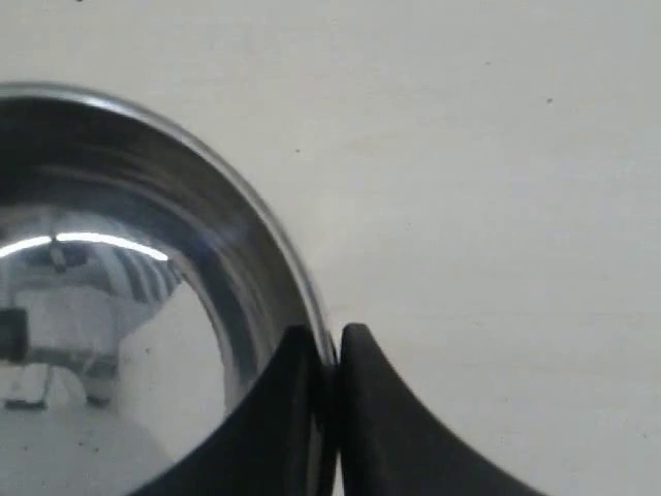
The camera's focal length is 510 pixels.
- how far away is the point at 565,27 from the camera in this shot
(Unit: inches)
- 6.7 inches.
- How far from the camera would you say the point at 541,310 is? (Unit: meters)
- 0.158 meters.
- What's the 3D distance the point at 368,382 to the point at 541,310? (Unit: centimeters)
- 9.1 centimeters.
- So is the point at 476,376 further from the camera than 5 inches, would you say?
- Yes.
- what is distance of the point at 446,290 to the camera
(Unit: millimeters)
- 161 millimeters.
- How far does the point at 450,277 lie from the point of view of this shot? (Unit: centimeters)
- 16.2 centimeters.
